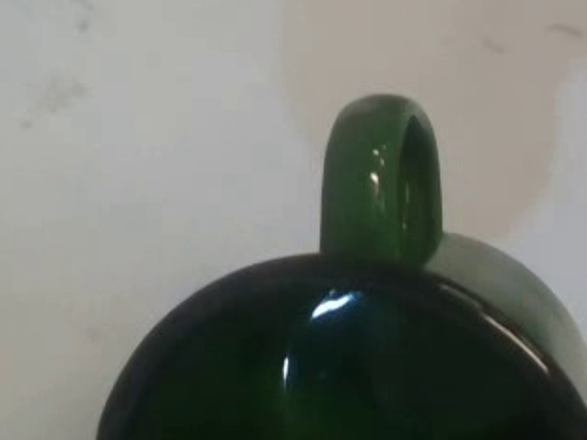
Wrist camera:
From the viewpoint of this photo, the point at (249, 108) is 0.410 metres away.
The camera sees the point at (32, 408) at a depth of 0.416 metres.
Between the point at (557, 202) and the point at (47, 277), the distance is 0.185 metres.
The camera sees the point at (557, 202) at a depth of 0.378 metres.
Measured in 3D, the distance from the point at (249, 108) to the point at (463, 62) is 0.078 metres.
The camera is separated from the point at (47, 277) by 0.421 metres.
